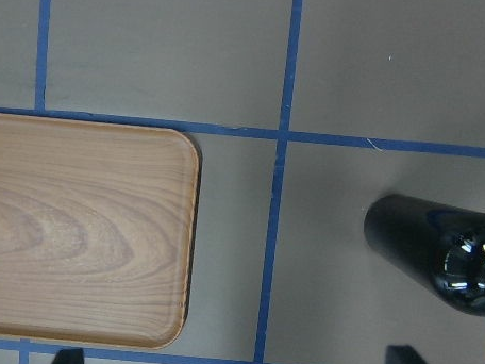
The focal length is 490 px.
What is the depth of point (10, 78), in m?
0.49
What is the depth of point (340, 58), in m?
0.48
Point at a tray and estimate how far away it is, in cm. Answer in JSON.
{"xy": [39, 228], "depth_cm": 50.0}
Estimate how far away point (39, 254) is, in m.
0.50
